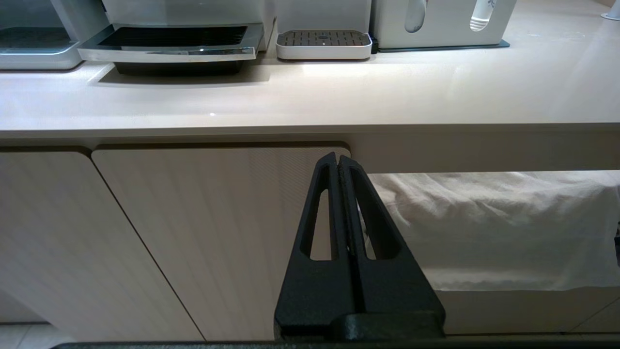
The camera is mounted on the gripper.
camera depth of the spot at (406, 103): 49.9 cm.
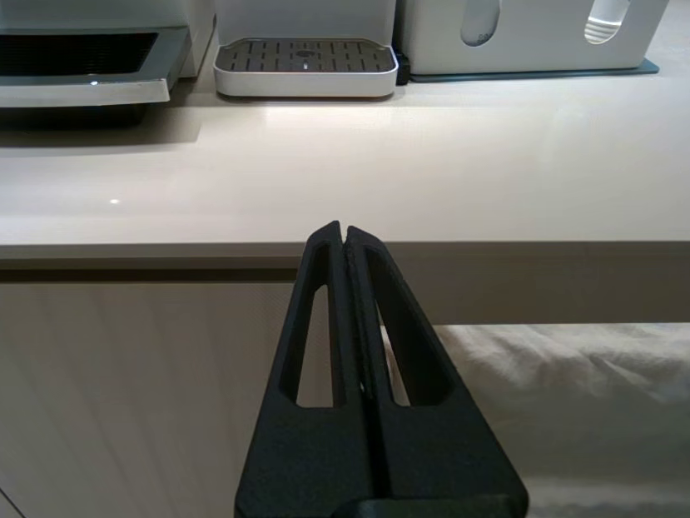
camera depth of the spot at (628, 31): 61.5 cm.
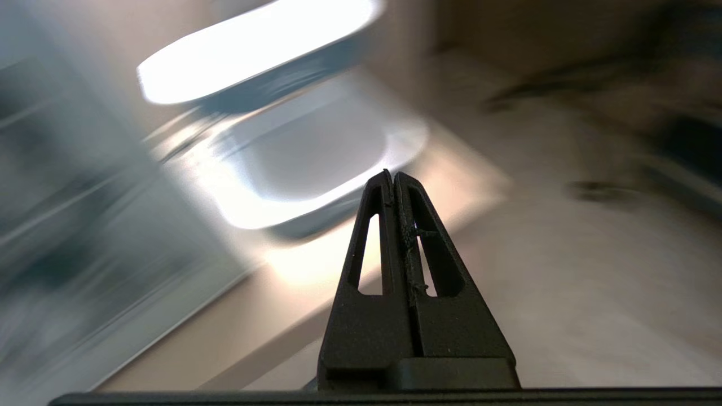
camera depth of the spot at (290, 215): 62.0 cm.
